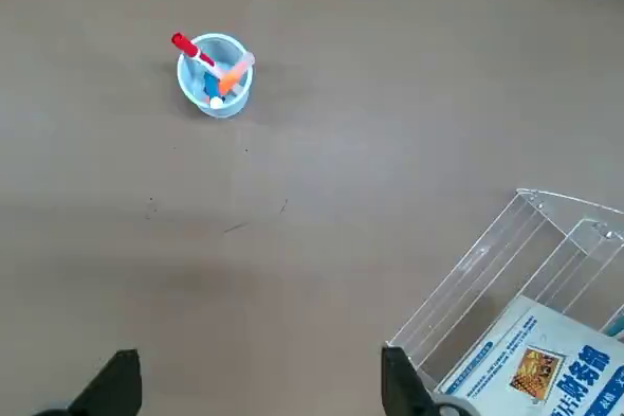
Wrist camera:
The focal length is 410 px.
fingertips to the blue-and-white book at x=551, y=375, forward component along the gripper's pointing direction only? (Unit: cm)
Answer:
28.3 centimeters
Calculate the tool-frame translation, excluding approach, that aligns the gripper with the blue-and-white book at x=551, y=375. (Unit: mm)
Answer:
304 millimeters to the right, then 167 millimeters down
